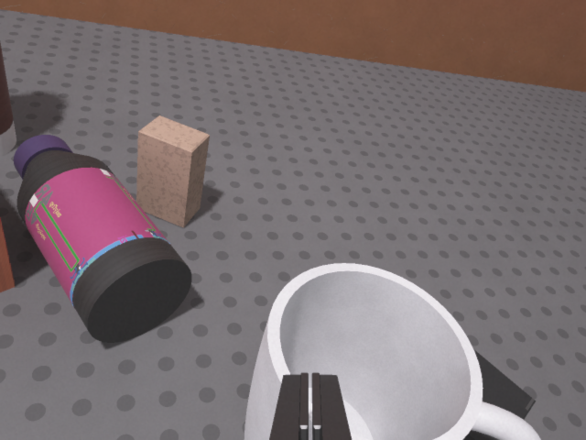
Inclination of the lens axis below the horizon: 39°
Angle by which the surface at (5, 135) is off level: 90°
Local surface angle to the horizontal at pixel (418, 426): 86°
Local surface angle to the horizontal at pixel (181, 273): 90°
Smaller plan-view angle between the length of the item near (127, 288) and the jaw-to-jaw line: 48°
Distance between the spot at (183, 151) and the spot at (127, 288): 3.4 inches
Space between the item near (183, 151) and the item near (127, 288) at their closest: 0.6 inches
